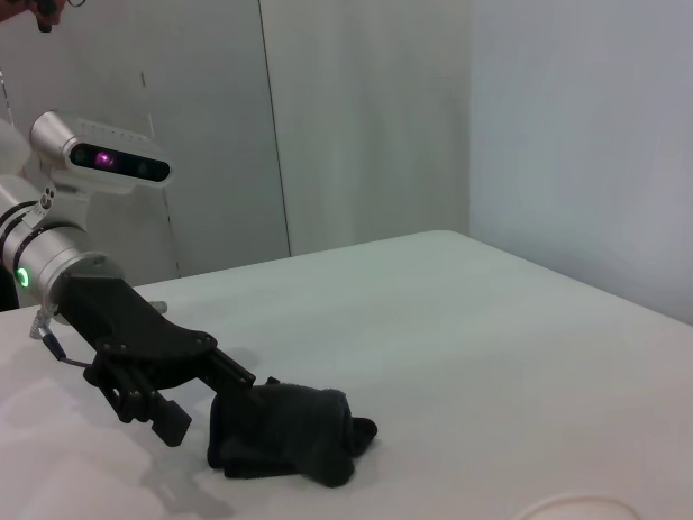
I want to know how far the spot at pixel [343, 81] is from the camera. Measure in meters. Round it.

1.43

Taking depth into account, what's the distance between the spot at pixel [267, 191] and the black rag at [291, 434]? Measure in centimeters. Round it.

163

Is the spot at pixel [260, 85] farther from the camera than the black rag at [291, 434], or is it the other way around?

spot at pixel [260, 85]

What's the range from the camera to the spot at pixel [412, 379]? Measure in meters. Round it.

0.53

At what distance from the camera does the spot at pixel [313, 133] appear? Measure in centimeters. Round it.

165

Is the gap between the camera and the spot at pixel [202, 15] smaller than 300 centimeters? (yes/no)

yes

